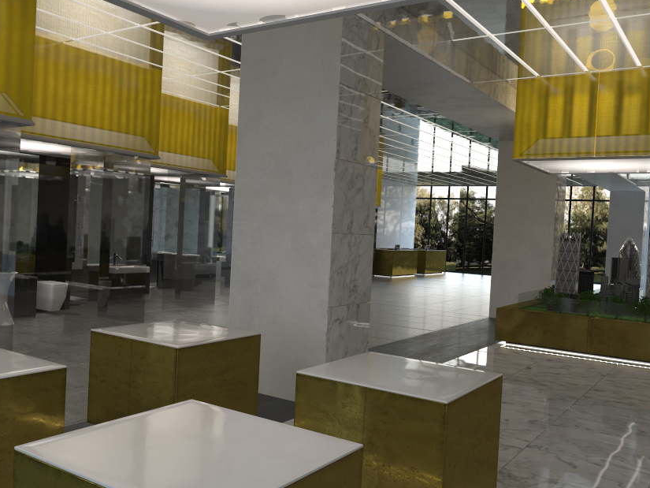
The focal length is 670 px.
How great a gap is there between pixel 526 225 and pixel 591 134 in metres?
6.62

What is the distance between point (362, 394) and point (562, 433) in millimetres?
4592

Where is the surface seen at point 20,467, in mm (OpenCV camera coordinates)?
(-1583, 1185, 3287)

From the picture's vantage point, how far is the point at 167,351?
6.65 m

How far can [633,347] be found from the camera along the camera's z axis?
15.4 meters

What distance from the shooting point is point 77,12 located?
10.8 m

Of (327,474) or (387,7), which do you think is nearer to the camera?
(327,474)

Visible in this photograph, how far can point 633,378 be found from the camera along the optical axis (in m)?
13.7

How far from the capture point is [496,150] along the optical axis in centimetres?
2880

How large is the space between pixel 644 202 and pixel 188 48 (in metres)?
34.3

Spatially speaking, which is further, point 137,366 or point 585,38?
point 585,38

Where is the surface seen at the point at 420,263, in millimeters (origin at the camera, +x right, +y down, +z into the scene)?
(5610, 1211, 44002)

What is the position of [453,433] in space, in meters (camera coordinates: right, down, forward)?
(0.94, 1.46, 5.55)

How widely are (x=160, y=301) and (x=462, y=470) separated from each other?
1526cm

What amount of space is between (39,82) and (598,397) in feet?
35.8

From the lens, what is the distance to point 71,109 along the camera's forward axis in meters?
12.7

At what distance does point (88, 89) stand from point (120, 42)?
1.23m

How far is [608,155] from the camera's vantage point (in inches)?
603

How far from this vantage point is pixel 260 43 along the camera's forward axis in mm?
9809

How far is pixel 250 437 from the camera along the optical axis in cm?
395

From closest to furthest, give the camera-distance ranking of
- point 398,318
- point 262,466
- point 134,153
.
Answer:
point 262,466 → point 134,153 → point 398,318

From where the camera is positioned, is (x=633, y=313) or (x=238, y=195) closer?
(x=238, y=195)

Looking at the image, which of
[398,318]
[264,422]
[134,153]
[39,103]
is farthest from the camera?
[398,318]
